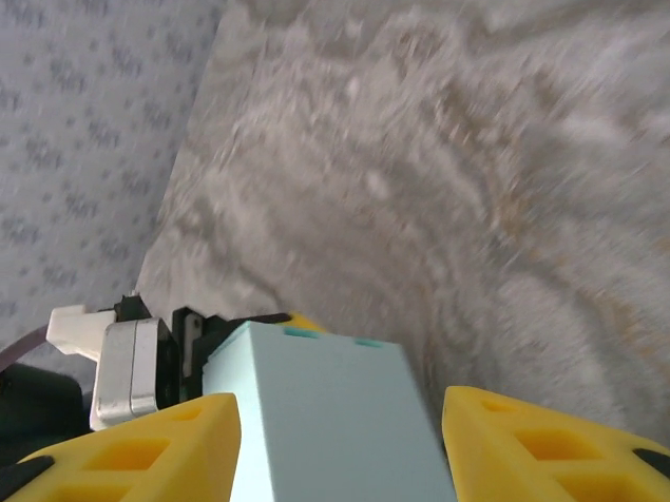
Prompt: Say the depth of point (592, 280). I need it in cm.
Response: 21.8

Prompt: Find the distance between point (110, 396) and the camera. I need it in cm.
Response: 16.3

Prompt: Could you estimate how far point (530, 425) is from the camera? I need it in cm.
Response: 7.1

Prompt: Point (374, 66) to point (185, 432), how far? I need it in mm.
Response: 367

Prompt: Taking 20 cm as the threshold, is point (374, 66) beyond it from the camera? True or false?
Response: true

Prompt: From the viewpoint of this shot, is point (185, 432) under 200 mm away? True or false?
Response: true

